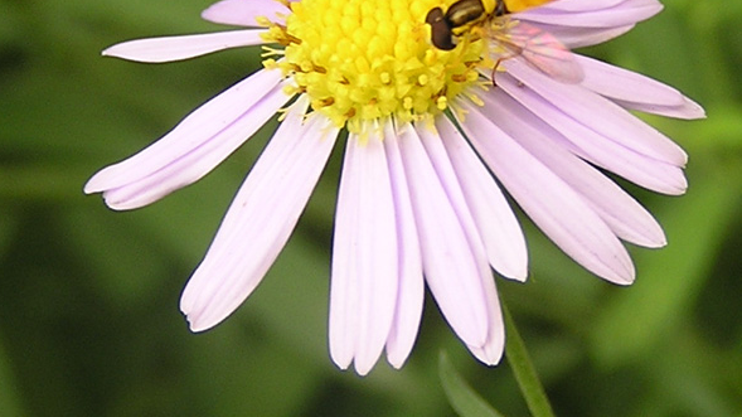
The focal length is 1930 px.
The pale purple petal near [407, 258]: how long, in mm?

11 millimetres.

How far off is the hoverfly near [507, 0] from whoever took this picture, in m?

Close to 0.097 metres.

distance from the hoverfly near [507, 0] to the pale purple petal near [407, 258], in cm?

1.5 centimetres

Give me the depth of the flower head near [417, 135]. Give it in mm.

Depth: 99 millimetres.

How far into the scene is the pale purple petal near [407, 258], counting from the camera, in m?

Depth: 0.092 metres.

